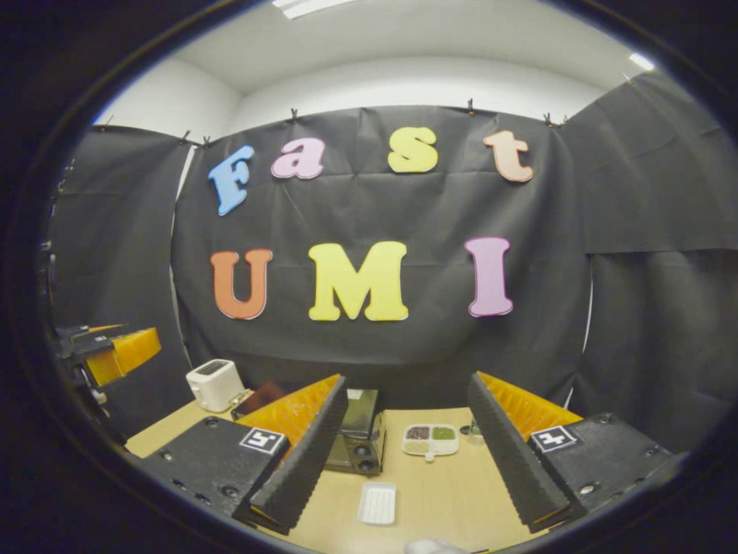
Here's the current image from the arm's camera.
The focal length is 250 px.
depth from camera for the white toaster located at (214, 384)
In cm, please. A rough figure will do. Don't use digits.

Sixty-six centimetres

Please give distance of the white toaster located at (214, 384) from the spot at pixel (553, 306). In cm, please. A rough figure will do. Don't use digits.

One hundred twenty-five centimetres

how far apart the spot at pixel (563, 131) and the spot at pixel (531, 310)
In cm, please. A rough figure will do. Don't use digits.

Ninety-five centimetres

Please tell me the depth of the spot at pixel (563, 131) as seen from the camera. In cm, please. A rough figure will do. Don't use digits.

Sixty-five centimetres

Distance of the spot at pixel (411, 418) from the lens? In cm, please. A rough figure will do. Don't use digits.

Sixty-seven centimetres

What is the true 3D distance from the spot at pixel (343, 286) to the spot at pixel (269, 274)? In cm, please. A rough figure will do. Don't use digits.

Twenty-nine centimetres

